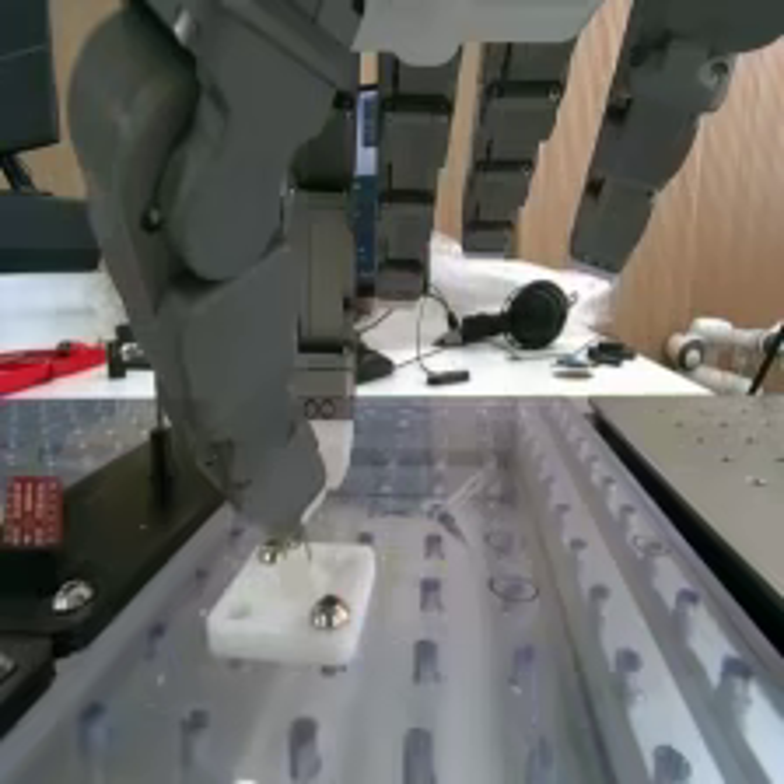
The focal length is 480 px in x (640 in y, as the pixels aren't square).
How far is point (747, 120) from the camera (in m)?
2.399
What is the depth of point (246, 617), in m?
0.125
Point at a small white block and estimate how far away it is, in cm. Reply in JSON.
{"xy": [264, 614], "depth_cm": 12.6}
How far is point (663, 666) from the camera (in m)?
0.115
